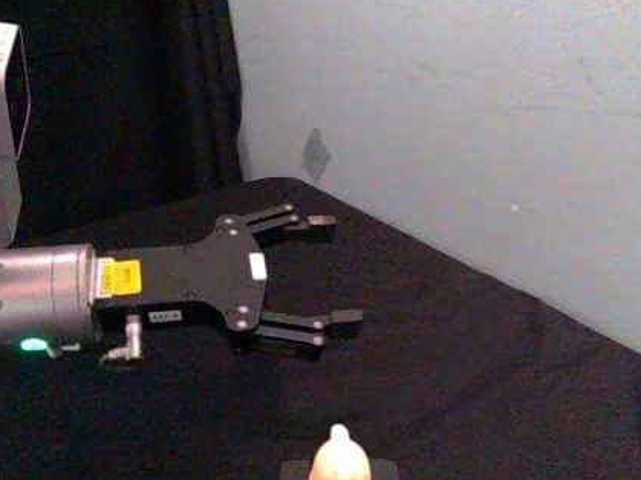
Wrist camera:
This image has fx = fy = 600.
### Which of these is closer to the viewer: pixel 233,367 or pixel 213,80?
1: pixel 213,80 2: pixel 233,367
2

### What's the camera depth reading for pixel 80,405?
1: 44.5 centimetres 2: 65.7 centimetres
1

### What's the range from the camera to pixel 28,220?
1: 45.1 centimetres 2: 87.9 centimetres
2

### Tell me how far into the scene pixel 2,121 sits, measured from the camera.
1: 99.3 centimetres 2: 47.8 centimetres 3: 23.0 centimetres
3

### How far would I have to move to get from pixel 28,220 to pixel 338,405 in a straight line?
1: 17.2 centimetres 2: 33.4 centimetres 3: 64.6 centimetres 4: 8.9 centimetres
3

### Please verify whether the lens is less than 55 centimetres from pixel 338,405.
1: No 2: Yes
2

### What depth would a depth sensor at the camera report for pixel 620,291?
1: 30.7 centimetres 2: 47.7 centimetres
2

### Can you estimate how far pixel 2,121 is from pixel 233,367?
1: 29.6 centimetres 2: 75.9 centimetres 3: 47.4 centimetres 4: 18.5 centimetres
1

